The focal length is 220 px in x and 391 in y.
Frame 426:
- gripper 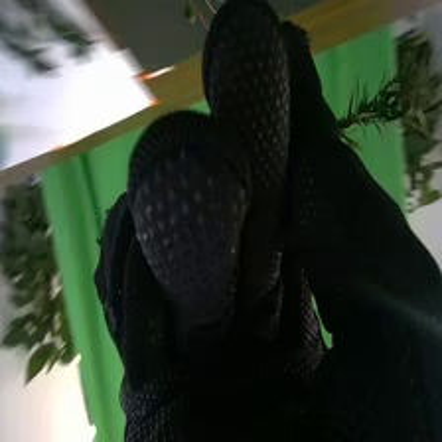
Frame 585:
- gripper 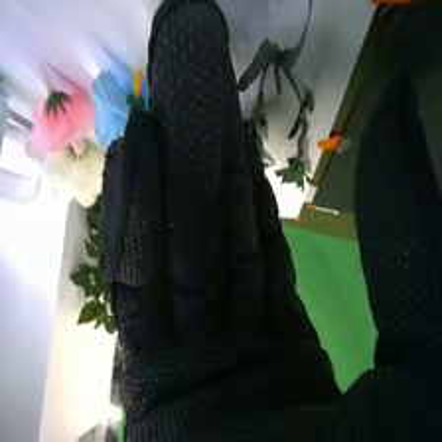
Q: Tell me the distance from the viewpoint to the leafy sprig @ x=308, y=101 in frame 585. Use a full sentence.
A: Looking through the camera, the leafy sprig @ x=308, y=101 in frame 585 is about 0.12 meters away.
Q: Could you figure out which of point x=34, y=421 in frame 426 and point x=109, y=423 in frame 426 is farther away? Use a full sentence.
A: Of the pair point x=34, y=421 in frame 426 and point x=109, y=423 in frame 426, the one farther out is point x=34, y=421 in frame 426.
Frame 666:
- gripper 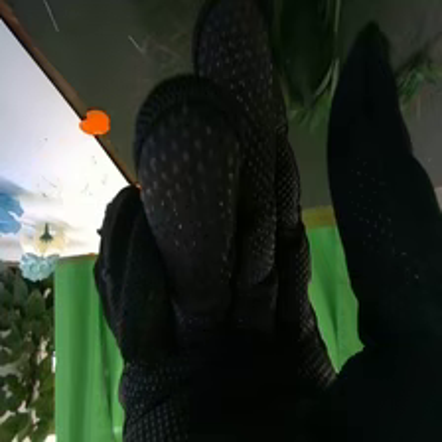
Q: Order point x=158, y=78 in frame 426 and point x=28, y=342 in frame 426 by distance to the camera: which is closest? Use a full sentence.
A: Of the two, point x=158, y=78 in frame 426 and point x=28, y=342 in frame 426, the one nearest the camera is point x=158, y=78 in frame 426.
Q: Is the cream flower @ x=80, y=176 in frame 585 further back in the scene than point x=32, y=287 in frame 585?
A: no
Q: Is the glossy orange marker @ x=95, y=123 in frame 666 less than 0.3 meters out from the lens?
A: yes
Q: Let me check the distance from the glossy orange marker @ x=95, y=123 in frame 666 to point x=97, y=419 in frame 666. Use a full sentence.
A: The glossy orange marker @ x=95, y=123 in frame 666 and point x=97, y=419 in frame 666 are 1.38 meters apart.
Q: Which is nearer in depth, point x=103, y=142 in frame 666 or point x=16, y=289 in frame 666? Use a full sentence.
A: From the camera's viewpoint, the closer of point x=103, y=142 in frame 666 and point x=16, y=289 in frame 666 is point x=103, y=142 in frame 666.
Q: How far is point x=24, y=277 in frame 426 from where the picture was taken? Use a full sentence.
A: In camera coordinates, point x=24, y=277 in frame 426 has a depth of 2.41 meters.
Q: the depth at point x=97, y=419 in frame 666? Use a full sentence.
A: Seen from the camera, point x=97, y=419 in frame 666 lies at a depth of 1.21 meters.
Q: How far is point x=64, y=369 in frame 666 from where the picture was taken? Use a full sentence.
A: Relative to the camera, point x=64, y=369 in frame 666 sits at a depth of 1.24 meters.
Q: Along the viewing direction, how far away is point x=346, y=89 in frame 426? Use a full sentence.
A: The distance from the camera to point x=346, y=89 in frame 426 is 1.13 meters.
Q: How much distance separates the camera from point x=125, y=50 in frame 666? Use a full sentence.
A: Along the camera's viewing axis, point x=125, y=50 in frame 666 is 0.11 meters out.
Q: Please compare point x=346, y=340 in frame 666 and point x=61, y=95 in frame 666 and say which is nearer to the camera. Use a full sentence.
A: Of point x=346, y=340 in frame 666 and point x=61, y=95 in frame 666, nearest the camera position is point x=61, y=95 in frame 666.
